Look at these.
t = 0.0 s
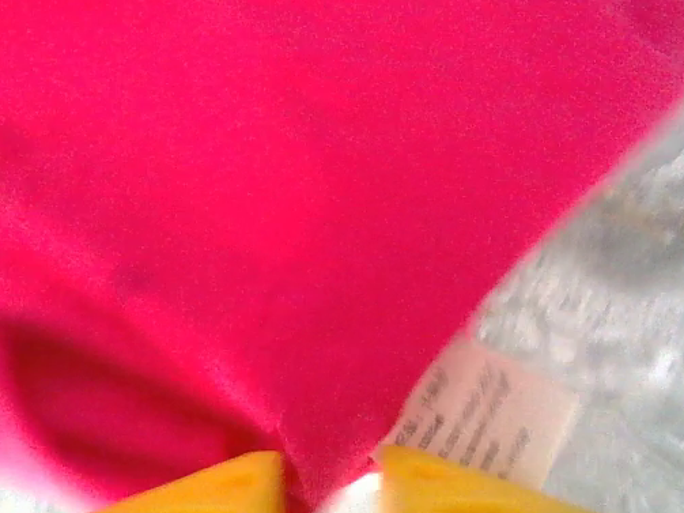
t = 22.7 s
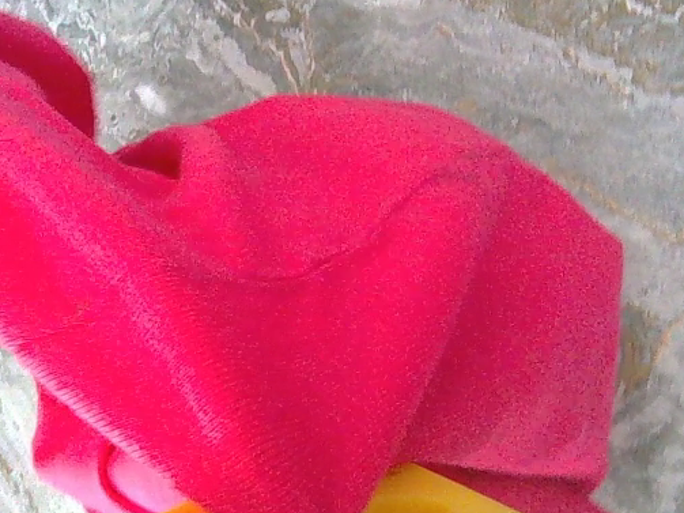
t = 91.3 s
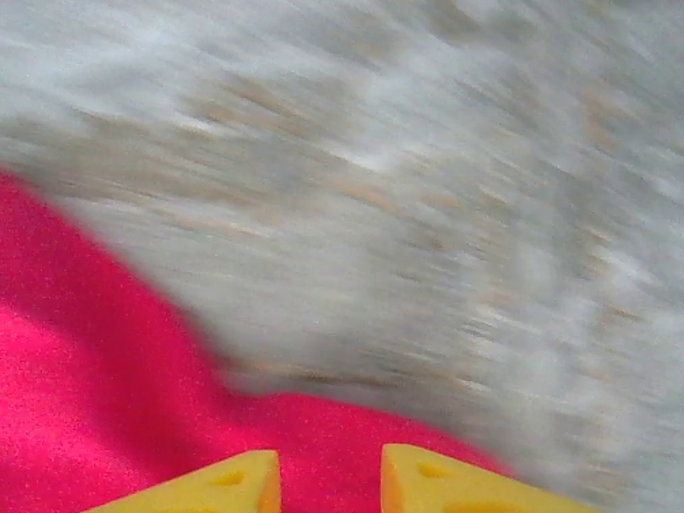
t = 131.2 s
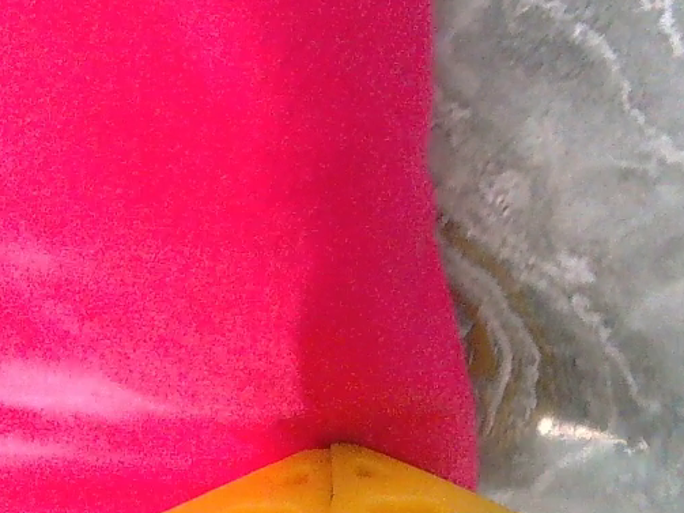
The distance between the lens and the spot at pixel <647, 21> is 68 mm.
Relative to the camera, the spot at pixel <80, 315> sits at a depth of 90 mm.
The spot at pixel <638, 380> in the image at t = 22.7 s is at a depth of 199 mm.
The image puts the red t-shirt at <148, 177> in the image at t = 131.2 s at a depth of 82 mm.
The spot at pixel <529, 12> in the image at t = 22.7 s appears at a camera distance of 234 mm.
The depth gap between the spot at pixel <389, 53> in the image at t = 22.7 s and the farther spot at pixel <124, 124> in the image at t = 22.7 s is 76 mm.
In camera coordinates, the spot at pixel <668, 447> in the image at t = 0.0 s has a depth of 247 mm.
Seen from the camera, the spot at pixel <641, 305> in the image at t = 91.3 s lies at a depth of 143 mm.
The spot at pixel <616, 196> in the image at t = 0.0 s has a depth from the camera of 240 mm.
